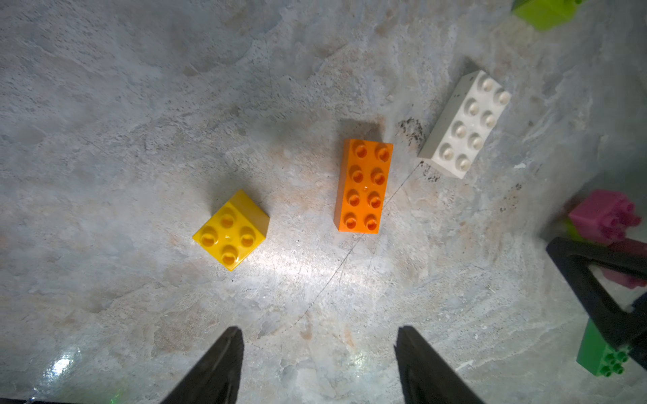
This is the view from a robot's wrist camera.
- To drag the orange brick at 367,156 away from the yellow brick at 234,232, should I pull it rightward in the picture?
= yes
- If a scanner moves across this frame left to right, which of the orange brick at 367,156 or the yellow brick at 234,232 gets scanned earlier?
= the yellow brick
